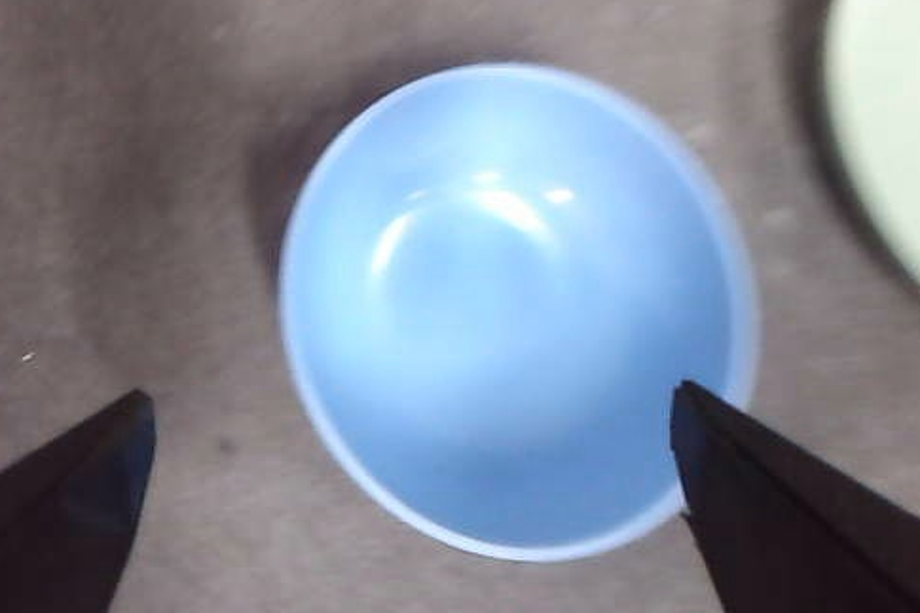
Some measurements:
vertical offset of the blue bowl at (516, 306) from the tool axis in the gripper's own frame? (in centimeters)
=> down: 6.0 centimeters
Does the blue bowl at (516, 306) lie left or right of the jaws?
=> right
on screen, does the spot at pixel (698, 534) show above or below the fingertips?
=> below
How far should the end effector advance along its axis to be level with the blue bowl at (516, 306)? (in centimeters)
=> 14.9 centimeters
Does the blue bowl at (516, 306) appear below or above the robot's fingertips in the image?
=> above
